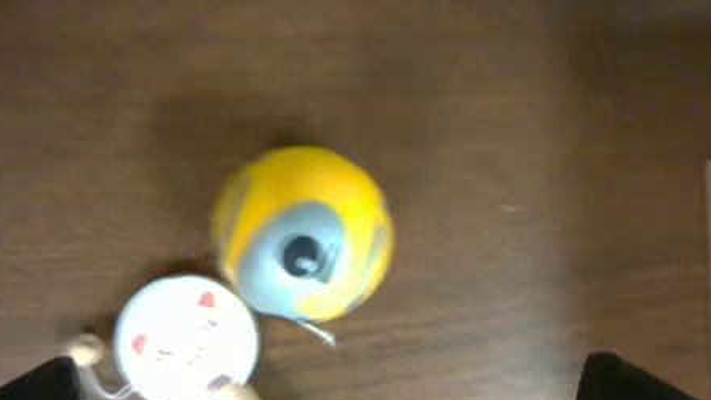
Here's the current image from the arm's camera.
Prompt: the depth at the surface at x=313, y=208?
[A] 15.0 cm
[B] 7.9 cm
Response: [A]

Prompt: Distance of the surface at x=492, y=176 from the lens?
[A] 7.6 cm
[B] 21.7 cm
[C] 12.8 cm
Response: [B]

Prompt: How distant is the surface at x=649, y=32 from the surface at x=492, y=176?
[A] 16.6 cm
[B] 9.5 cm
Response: [B]

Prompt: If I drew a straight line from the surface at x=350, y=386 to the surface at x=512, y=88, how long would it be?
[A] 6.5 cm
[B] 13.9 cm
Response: [B]

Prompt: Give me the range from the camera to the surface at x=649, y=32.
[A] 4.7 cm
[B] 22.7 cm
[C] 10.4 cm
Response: [B]

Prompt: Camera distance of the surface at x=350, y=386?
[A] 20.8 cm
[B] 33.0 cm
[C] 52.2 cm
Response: [A]

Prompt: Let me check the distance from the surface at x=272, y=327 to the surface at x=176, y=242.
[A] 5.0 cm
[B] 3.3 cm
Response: [A]

